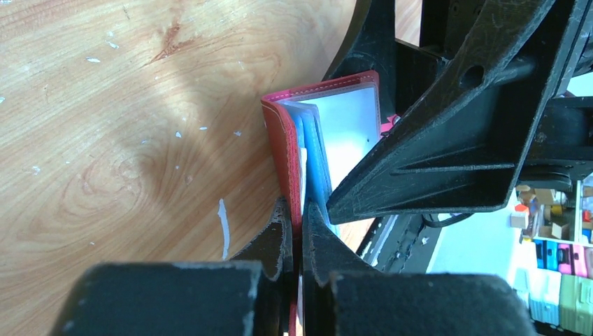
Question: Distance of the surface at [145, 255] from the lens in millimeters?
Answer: 139 millimeters.

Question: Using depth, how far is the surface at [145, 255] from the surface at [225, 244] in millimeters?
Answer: 42 millimeters.

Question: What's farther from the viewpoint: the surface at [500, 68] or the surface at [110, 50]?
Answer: The surface at [110, 50].

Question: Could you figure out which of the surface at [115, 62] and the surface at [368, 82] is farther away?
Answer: The surface at [368, 82].

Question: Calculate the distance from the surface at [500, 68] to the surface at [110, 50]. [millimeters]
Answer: 151 millimeters.

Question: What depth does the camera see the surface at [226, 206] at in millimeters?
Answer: 169 millimeters.

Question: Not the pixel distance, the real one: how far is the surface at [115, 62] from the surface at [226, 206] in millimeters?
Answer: 87 millimeters.

